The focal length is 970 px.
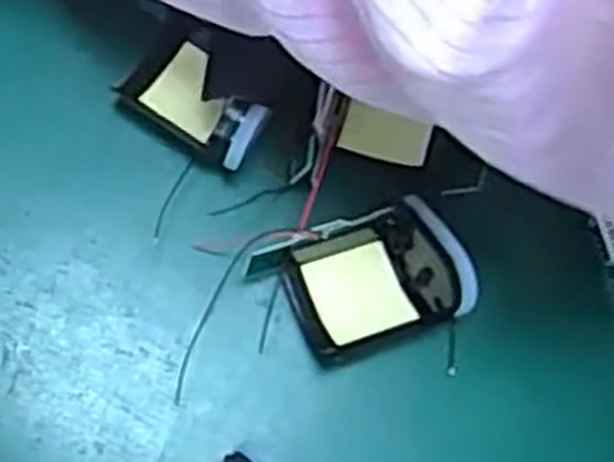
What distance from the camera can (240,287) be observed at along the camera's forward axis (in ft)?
0.90

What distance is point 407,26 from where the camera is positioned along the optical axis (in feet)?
0.65

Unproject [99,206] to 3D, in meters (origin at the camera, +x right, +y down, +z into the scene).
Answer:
(-0.060, -0.007, 0.279)

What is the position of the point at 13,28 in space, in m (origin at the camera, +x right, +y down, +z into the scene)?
(-0.087, -0.060, 0.285)

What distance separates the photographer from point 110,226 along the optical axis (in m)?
0.28

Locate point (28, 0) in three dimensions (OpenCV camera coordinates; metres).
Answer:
(-0.083, -0.068, 0.286)

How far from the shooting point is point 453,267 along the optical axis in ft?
0.87

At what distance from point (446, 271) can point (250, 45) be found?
8.7 centimetres

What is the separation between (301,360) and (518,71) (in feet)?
0.36

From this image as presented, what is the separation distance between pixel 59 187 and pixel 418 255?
0.10m

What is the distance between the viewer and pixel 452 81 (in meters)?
0.20

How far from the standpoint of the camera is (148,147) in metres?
0.28

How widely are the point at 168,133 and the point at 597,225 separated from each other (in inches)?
4.80

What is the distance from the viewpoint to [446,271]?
26.7cm

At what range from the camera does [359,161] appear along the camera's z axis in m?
0.29

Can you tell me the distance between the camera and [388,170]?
29.0cm

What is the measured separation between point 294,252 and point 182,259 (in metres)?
0.03
